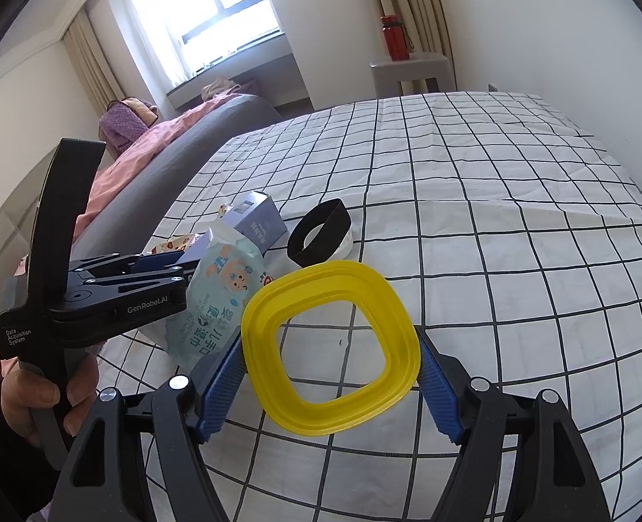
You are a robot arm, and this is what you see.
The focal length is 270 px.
Where along the depth axis is the checked sheet at (502, 188), counting from the camera? Report lengths in centimeters.
About 20.2 centimetres from the camera.
In this image, which is closer: pixel (482, 156) or pixel (387, 93)?
Pretty sure it's pixel (482, 156).
camera to pixel (275, 74) distance pls
Report lengths in centimeters.
I'd say 193.9 centimetres.
How much farther than pixel (271, 226) is pixel (410, 76) from the camera? Report lengths in centimeters.
Roughly 45.3 centimetres.
Kindly provide the distance between the checked sheet at (502, 188) and pixel (482, 156). Report lengths in centimeters.
Close to 6.6 centimetres.
From where this photo was taken, how far away is pixel (530, 201)? Report lengths in centimeters.
Estimated at 18.2 centimetres.
camera to pixel (418, 411) distance pls
Report lengths in centimeters.
12.0 centimetres or so.
